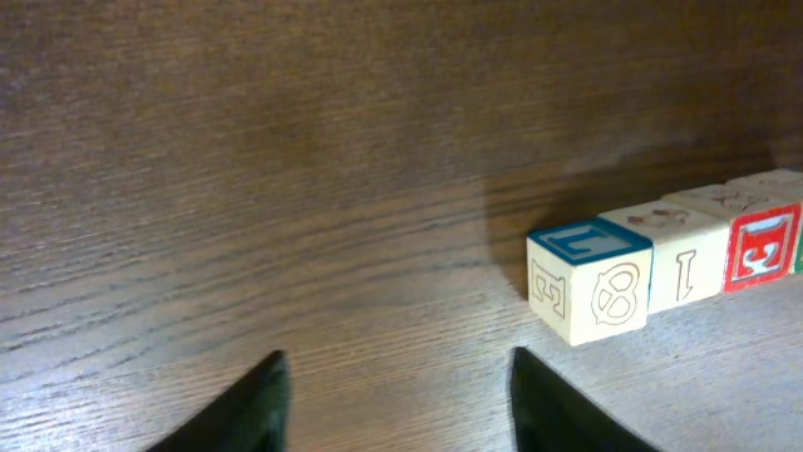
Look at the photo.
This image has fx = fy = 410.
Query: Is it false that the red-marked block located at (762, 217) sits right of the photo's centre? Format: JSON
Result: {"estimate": "no"}
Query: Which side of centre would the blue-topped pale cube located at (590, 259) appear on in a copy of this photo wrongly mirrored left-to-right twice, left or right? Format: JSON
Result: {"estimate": "right"}
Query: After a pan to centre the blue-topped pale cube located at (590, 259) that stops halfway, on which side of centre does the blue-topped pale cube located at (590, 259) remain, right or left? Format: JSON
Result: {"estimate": "right"}
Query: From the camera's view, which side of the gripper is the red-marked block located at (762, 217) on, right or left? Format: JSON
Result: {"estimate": "right"}
